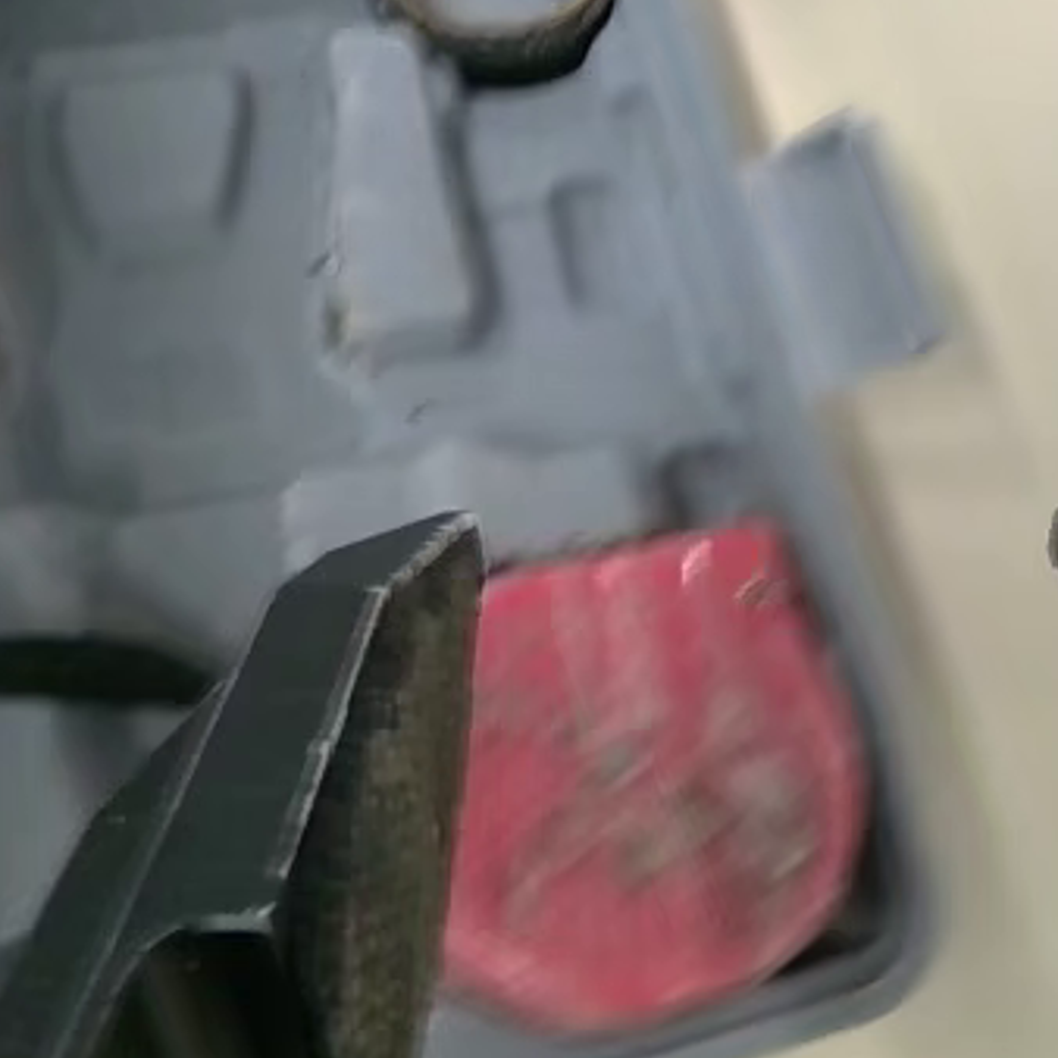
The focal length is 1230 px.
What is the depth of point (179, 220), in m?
0.18
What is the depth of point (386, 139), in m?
0.18
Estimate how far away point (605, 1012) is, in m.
0.14
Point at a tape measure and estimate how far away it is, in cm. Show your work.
Location: (655, 777)
Edge pixels: (639, 1020), (691, 532)
Size in the image = √((691 - 639)² + (1020 - 532)²) = 491 px
Physical size ≈ 6.0 cm
Depth = focal length · physical size / size in the image = 1230 · 6.0 / 491 = 15.0 cm
